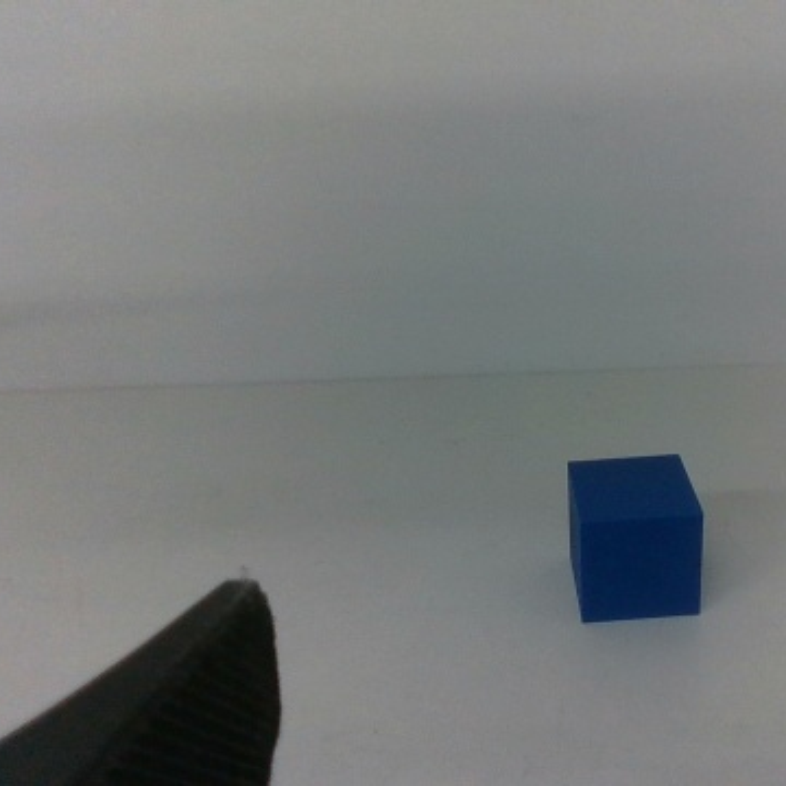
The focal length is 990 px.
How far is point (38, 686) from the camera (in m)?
0.39
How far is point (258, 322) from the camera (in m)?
0.65
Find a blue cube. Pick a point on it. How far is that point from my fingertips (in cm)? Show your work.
Where the fingertips would meet: pixel (579, 654), depth ~ 11.9 cm
Blue cube: pixel (634, 536), depth ~ 39.4 cm
Ahead = object depth - fingertip depth = 39.4 - 11.9 = 27.5 cm
Right of the fingertips ~ 3.7 cm
Down from the fingertips ~ 2.6 cm
Distance = sqrt(ahead**2 + right**2 + down**2) = sqrt(27.5**2 + 3.7**2 + 2.6**2) = 27.9 cm
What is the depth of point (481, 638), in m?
0.41
